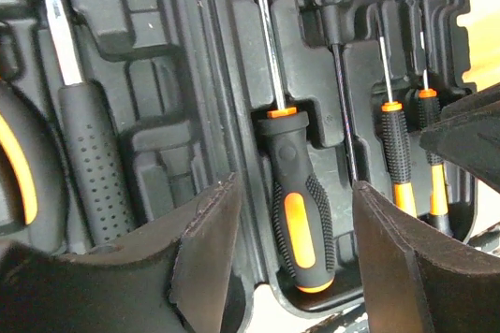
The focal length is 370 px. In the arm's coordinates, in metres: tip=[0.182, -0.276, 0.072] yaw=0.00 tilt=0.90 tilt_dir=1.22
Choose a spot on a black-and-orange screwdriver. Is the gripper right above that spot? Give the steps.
Black-and-orange screwdriver: at (396, 138)
Spot straight below the gripper: (267, 175)
Offset right in the image: about 0.077 m
Offset up in the image: about 0.019 m
Image right, in the arm's axes = (cos(yaw), sin(yaw)) = (cos(0.00), sin(0.00)) = (1.000, 0.000)
Image up, in the arm's axes = (-sin(yaw), cos(yaw)) = (0.000, 1.000)
Move = offset right * image right + offset up * image up = 0.077 * (1.000, 0.000) + 0.019 * (0.000, 1.000) = (0.077, 0.019) m
New position = tip + move = (0.182, -0.276) + (0.077, 0.019) = (0.259, -0.257) m
Distance to move = sqrt(0.077^2 + 0.019^2) = 0.079 m
Lined up (within 0.02 m)? 0.079 >= 0.02, so no
